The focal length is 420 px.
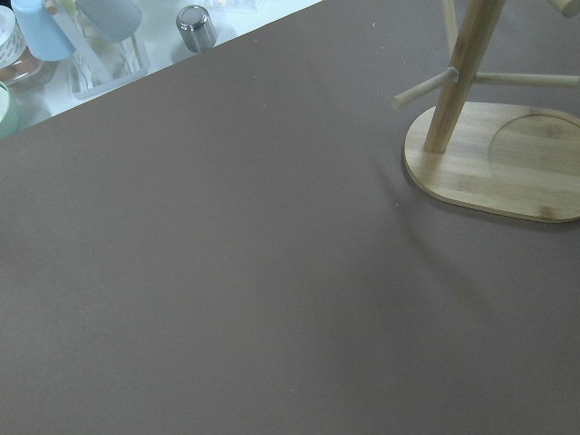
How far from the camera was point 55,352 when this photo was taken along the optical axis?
0.448 metres

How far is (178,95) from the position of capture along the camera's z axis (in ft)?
1.844

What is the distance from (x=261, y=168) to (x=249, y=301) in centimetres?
16.0

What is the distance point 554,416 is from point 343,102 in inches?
15.46

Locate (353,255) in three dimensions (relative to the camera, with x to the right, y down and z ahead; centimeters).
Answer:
(6.8, 3.7, 44.9)

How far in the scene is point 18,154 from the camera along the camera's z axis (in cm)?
55.7

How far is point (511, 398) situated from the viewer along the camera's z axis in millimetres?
381

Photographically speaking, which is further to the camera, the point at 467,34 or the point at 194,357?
the point at 194,357

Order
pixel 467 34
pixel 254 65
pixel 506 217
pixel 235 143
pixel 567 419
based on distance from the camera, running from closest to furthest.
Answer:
pixel 467 34
pixel 567 419
pixel 506 217
pixel 235 143
pixel 254 65

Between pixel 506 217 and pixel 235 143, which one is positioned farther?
pixel 235 143

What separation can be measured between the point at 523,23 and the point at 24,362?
71.6 centimetres

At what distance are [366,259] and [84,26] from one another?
0.558 m

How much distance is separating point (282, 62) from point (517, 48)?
29.7cm

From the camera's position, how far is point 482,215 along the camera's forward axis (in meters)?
0.449

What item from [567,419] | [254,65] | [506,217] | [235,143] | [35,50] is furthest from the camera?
[35,50]

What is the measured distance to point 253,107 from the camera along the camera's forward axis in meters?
0.540

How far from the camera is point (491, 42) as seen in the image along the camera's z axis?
20.99 inches

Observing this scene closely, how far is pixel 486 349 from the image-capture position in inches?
15.70

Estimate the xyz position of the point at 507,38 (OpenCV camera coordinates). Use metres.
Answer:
(0.274, -0.230, 0.532)

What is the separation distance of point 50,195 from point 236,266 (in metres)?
0.264

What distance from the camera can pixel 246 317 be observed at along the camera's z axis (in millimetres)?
438

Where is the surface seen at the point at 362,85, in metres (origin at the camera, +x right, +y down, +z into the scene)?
(0.090, -0.170, 0.532)
